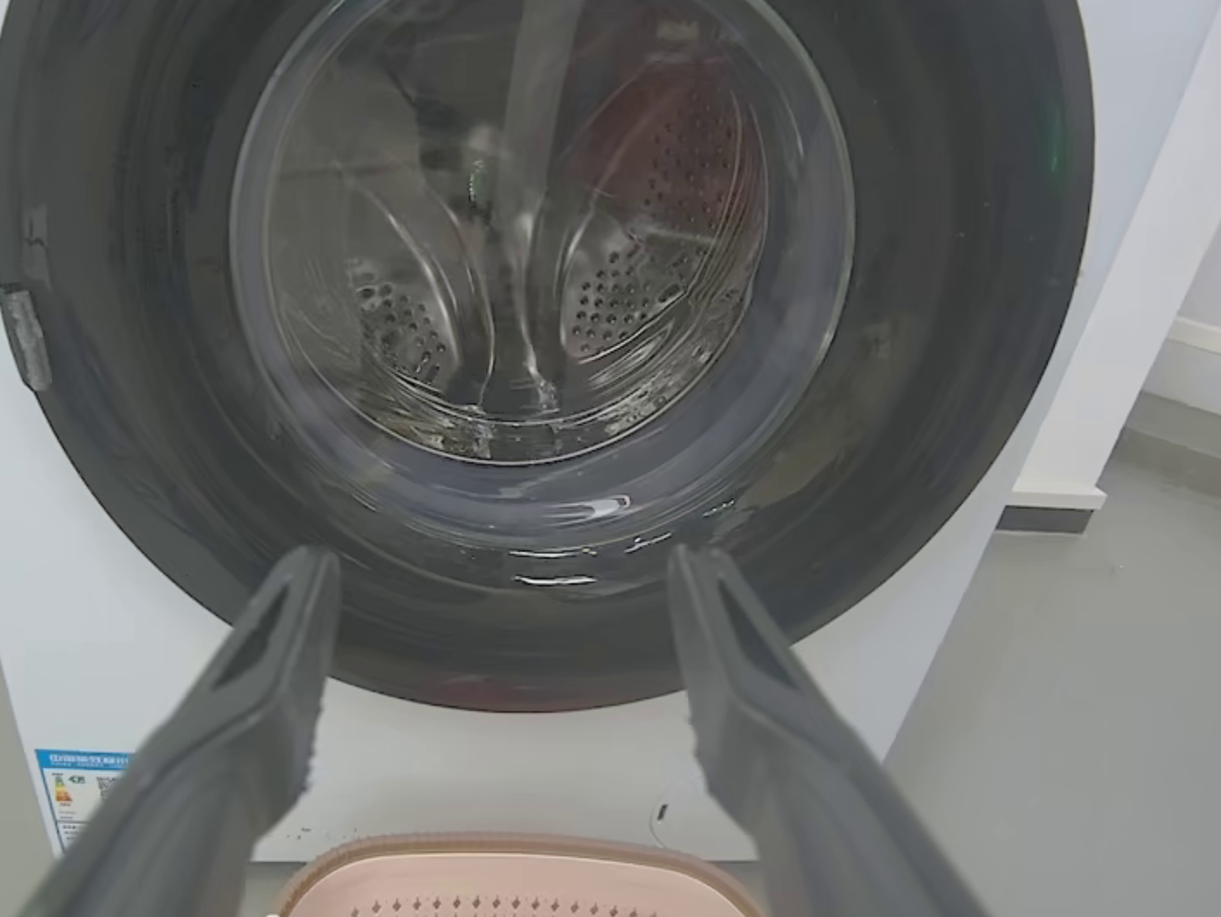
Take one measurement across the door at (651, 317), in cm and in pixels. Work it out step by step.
Actual span ~ 48.5 cm
Edges: (6, 317), (1061, 317)
Apparent span = 1061 - 6 = 1055 px
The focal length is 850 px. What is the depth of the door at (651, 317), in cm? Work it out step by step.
Depth = focal length * actual span / apparent span = 850 * 48.5 / 1055 = 39.1 cm
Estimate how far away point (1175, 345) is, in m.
1.62
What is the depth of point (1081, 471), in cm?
123.4
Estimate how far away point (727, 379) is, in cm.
50.0
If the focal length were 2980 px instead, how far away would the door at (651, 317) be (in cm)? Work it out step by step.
Depth = focal length * actual span / apparent span = 2980 * 48.5 / 1055 = 137.0 cm
